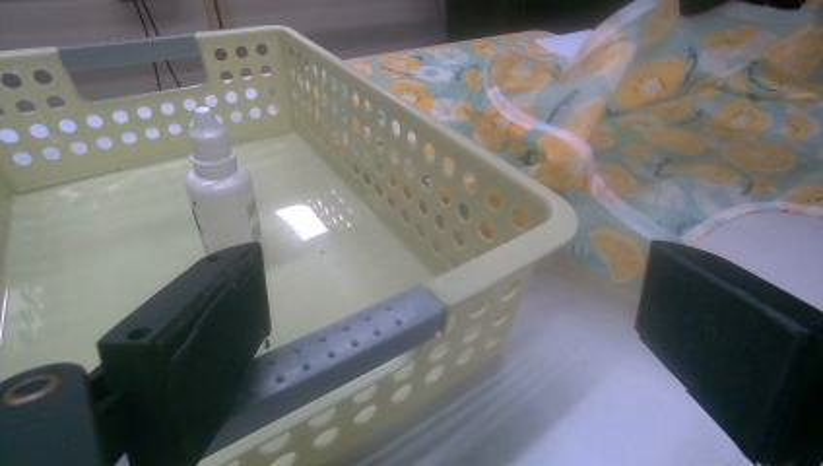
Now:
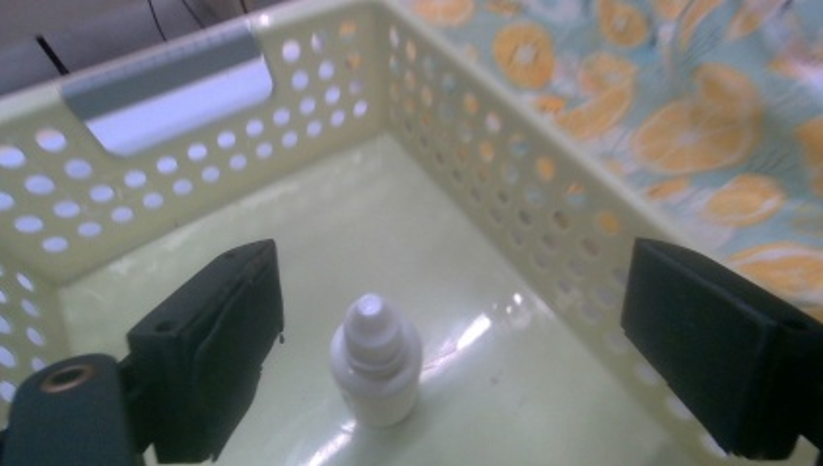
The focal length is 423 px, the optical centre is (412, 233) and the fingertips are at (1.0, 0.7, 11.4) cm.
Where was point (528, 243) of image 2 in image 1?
[377, 183]
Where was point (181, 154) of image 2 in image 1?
[132, 111]
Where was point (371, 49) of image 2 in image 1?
[280, 66]
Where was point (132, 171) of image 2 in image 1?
[94, 115]
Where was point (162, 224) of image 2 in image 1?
[107, 164]
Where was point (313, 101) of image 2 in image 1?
[236, 95]
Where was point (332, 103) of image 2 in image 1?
[251, 100]
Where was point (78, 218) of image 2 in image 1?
[45, 142]
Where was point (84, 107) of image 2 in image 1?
[71, 61]
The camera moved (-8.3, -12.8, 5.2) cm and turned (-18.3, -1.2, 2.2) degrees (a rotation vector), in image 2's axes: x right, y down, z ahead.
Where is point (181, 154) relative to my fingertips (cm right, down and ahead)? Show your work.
In image 1: (132, 111)
Lens distortion: small
Corrected for the turn = (132, 111) rotated by (18.3, 1.2, -2.2) degrees = (94, -40)
Parallax in y = -40 - 154 = -194 px
Pixels from centre = -40 - 233 = -273 px
Depth = (focal length * move down - pixels from centre * move ahead) / parallax = (423 * (-12.8) - (-273) * 5.2) / (-194) = (-5414.4 - (-1419.6)) / (-194) = -3994.8 / (-194) = 20.6 cm
Right of the camera = (x - centre x) * depth / focal length = (181 - 412) * 20.6 / 423 = -11.2 cm
Down from the camera = (y - centre y) * depth / focal length = (154 - 233) * 20.6 / 423 = -3.8 cm
Offset = (right, down, depth) - fingertips = (-11.2, -3.8, 20.6) - (1.0, 0.7, 11.4) = (-12.2, -4.5, 9.2) cm
Would closing now pinch that exact spot? no
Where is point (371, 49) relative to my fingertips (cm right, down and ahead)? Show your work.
In image 1: (280, 66)
Lens distortion: small
Corrected for the turn = (280, 66) rotated by (18.3, 1.2, -2.2) degrees = (253, -111)
Parallax in y = -111 - 49 = -160 px
Pixels from centre = -111 - 233 = -344 px
Depth = (focal length * move down - pixels from centre * move ahead) / parallax = (423 * (-12.8) - (-344) * 5.2) / (-160) = (-5414.4 - (-1788.8)) / (-160) = -3625.6 / (-160) = 22.7 cm
Right of the camera = (x - centre x) * depth / focal length = (371 - 412) * 22.7 / 423 = -2.2 cm
Down from the camera = (y - centre y) * depth / focal length = (49 - 233) * 22.7 / 423 = -9.9 cm
Offset = (right, down, depth) - fingertips = (-2.2, -9.9, 22.7) - (1.0, 0.7, 11.4) = (-3.2, -10.6, 11.3) cm
Would closing now pinch that exact spot? no
